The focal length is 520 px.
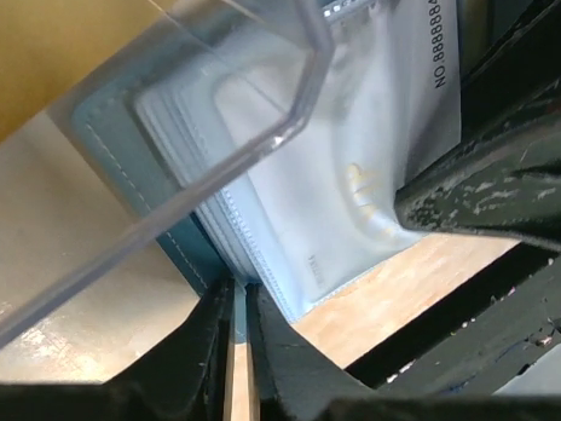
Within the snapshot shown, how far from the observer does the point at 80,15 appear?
0.090 meters

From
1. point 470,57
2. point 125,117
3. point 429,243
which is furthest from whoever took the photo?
point 429,243

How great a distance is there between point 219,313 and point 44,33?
65 millimetres

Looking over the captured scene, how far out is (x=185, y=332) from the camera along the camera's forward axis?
102 mm

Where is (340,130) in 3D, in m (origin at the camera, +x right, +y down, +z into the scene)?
(0.013, -0.018, 0.123)

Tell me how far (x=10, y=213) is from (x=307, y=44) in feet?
0.231

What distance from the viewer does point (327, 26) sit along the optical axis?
10.8 centimetres

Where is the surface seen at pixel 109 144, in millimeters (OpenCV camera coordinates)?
(-35, -13, 104)

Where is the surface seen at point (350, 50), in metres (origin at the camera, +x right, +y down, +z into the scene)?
(0.014, -0.034, 0.113)

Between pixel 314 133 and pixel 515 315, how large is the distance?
22.2cm

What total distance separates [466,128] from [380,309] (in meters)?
0.097

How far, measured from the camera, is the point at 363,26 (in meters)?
0.112

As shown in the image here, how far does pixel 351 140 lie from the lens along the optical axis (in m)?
0.126

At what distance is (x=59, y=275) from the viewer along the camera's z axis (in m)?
0.120

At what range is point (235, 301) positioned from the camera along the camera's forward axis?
0.439ft

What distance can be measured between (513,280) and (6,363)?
0.238 metres

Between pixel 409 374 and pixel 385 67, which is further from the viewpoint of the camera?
pixel 409 374

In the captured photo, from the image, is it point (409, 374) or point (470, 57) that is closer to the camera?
point (470, 57)

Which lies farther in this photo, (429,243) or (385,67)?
(429,243)

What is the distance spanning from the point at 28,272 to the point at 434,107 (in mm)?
104

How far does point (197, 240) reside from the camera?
0.128m

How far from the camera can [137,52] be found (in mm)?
98

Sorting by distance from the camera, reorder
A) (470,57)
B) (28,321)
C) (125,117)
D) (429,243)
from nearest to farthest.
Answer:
1. (125,117)
2. (28,321)
3. (470,57)
4. (429,243)
